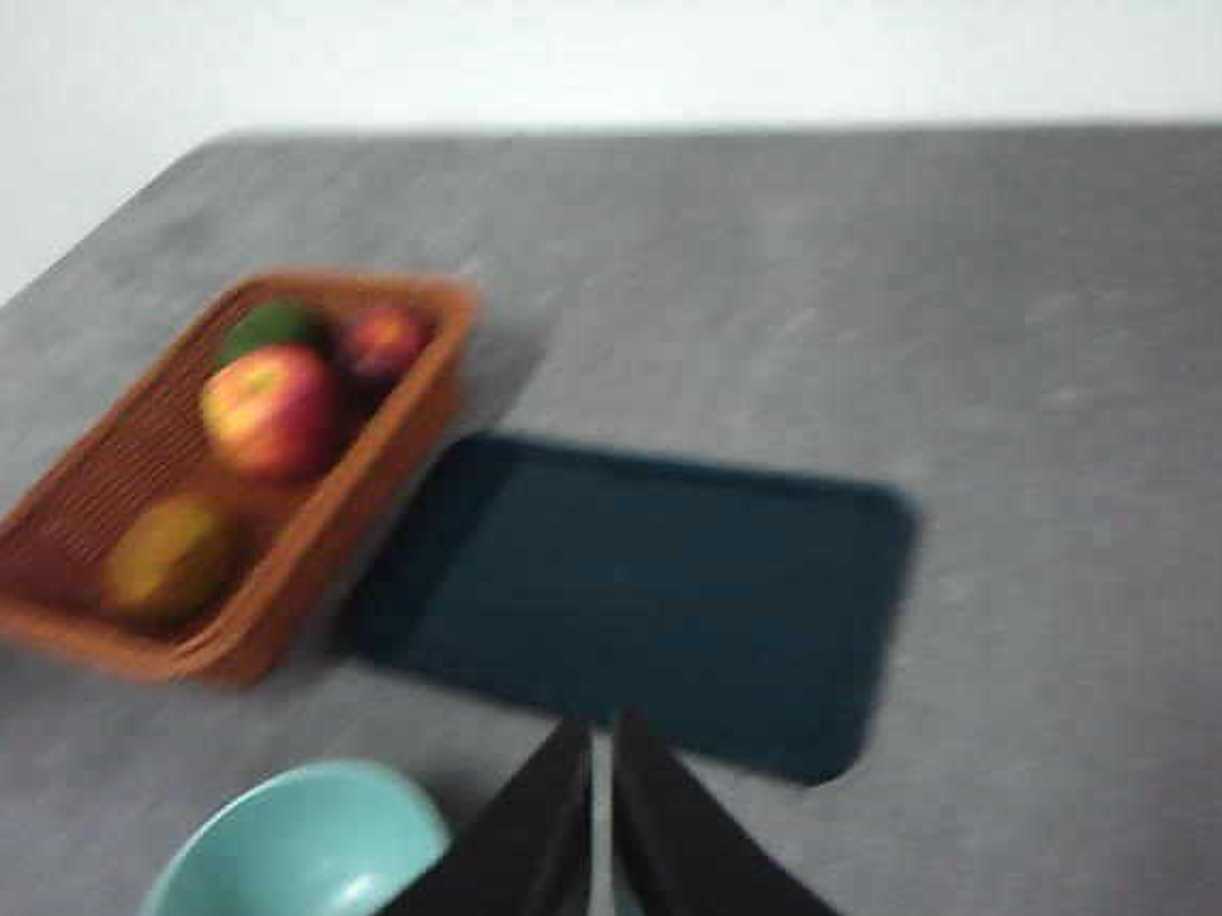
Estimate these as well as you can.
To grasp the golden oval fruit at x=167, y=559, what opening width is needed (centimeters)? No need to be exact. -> 5
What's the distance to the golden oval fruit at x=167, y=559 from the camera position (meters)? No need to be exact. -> 0.49
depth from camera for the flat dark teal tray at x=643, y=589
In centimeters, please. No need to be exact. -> 47
